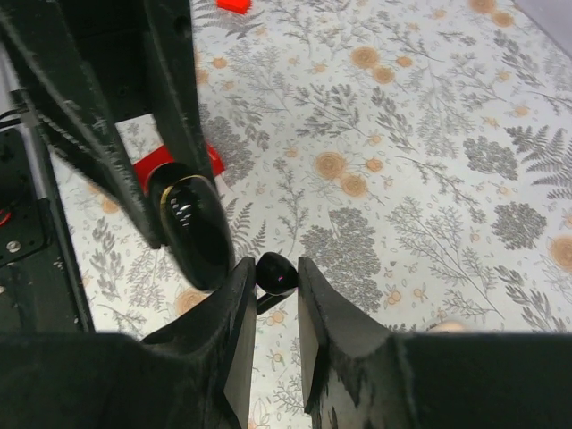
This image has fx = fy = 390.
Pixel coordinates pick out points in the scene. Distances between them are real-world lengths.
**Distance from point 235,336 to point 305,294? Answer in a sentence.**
Measured in 3D, the distance from point 305,294 to point 235,336 is 3.2 cm.

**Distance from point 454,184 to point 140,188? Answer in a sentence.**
Measured in 3D, the distance from point 140,188 to point 454,184 is 41.6 cm.

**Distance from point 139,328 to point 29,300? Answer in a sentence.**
Measured in 3D, the distance from point 29,300 to point 139,328 is 14.4 cm.

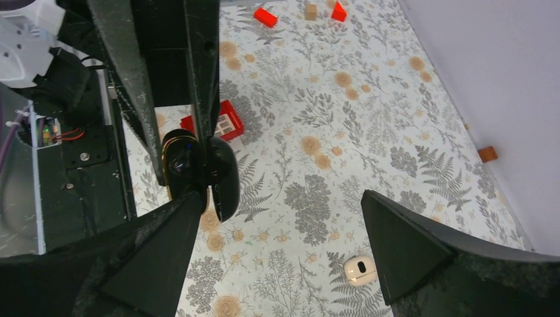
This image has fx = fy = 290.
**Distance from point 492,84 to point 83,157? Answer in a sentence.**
Measured in 3D, the distance from point 83,157 to point 492,84 is 79.5 cm.

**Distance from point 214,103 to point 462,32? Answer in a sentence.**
Measured in 3D, the distance from point 462,32 to point 214,103 is 64.0 cm.

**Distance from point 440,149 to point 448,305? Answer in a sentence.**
Measured in 3D, the distance from point 448,305 to point 440,149 is 62.2 cm.

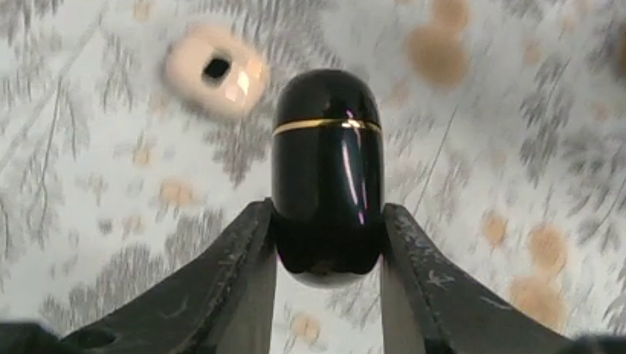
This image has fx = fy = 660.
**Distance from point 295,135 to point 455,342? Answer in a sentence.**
Measured in 3D, the distance from point 455,342 to point 295,135 is 5.9 cm.

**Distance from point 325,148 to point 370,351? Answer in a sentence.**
Measured in 3D, the distance from point 370,351 to point 325,148 is 25.3 cm.

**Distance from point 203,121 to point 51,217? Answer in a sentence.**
Measured in 3D, the distance from point 51,217 to point 203,121 is 9.3 cm.

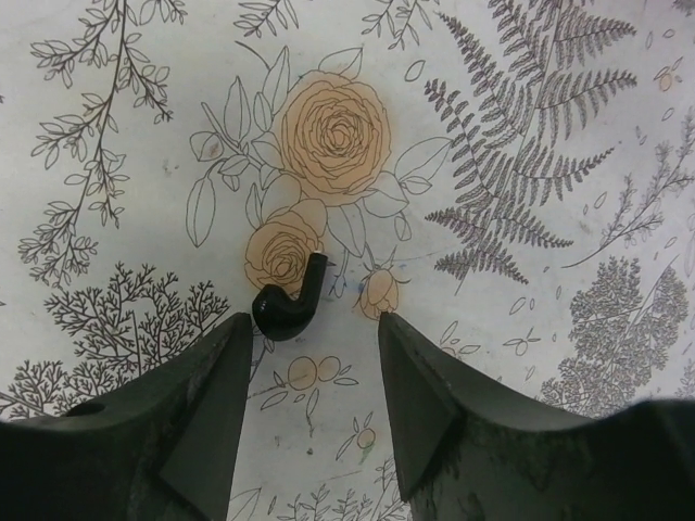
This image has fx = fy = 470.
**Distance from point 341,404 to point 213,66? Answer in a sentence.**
Measured in 3D, the distance from point 213,66 to point 341,404 is 12.2 cm.

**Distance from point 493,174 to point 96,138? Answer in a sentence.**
Measured in 3D, the distance from point 96,138 to point 493,174 is 13.7 cm.

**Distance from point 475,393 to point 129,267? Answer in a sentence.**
Measured in 3D, the distance from point 129,267 to point 475,393 is 9.9 cm.

